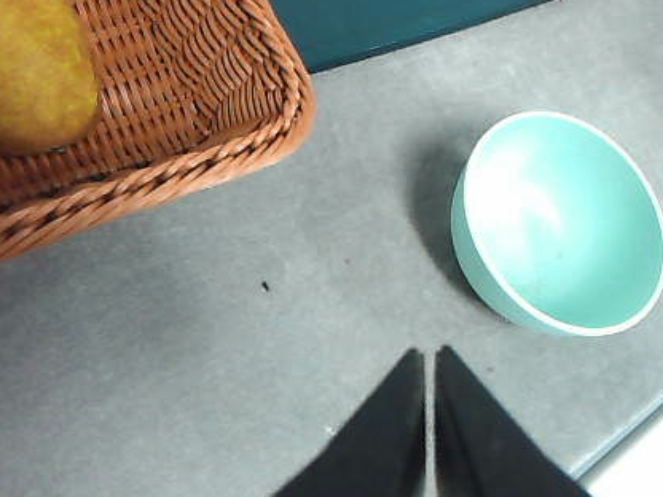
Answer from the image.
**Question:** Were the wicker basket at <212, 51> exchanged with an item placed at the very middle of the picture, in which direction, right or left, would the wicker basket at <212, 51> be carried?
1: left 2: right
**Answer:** 2

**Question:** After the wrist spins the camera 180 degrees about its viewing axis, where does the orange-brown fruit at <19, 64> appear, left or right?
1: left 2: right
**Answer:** 2

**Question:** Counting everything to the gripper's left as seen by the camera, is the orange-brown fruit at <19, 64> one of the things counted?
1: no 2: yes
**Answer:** 2

